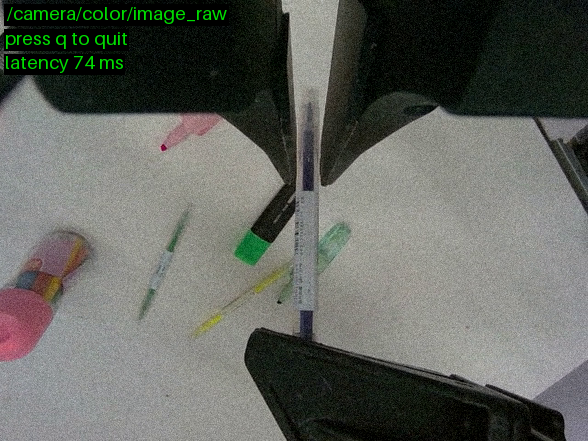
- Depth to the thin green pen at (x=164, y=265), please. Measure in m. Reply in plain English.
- That's 0.364 meters.
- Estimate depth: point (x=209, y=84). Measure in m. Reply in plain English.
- Close to 0.032 meters.
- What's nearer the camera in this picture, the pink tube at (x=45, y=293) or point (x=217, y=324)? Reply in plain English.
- the pink tube at (x=45, y=293)
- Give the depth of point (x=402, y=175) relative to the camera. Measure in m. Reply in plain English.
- It's about 0.379 meters away.
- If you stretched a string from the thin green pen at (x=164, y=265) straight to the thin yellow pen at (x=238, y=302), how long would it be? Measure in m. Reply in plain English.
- It's about 0.091 meters.
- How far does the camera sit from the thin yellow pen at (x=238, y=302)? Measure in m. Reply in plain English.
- I'd estimate 0.401 meters.
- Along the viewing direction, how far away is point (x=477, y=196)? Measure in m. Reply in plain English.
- I'd estimate 0.407 meters.
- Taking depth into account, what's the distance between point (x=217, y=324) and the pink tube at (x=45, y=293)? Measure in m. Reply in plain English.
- Estimated: 0.190 meters.
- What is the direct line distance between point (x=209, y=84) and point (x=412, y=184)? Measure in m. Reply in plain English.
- Straight line: 0.378 meters.
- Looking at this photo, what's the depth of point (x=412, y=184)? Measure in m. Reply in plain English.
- Roughly 0.385 meters from the viewpoint.
